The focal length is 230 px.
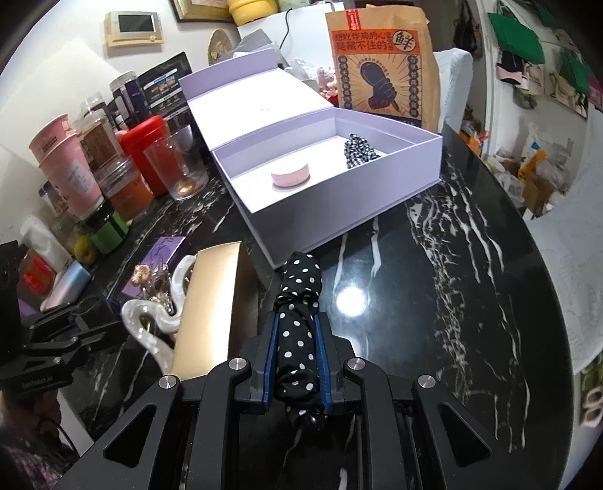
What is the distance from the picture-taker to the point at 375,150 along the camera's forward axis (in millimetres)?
305

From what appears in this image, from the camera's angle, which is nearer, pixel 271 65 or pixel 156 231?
pixel 156 231

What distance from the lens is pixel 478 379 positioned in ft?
0.32

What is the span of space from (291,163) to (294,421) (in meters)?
0.27

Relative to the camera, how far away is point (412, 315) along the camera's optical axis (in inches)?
5.54

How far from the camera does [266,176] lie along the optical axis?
31.6 centimetres

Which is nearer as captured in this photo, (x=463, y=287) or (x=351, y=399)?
(x=351, y=399)

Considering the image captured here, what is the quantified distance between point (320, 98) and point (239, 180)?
21.4 centimetres

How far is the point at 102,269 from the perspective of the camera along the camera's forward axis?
0.932 ft

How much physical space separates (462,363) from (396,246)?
110 mm

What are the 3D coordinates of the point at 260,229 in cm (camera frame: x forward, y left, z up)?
(16.8, 2.6, 2.1)

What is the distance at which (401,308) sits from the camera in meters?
0.15

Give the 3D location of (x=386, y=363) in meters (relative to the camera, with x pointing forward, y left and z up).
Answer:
(0.125, -0.055, -0.065)

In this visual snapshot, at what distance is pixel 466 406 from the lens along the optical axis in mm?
89

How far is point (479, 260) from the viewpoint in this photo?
15.1 centimetres

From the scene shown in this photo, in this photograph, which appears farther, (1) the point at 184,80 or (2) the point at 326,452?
(1) the point at 184,80

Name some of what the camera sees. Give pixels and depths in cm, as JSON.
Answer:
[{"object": "glossy black counter", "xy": [471, 302], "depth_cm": 13.2}]

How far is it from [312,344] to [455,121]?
673 mm
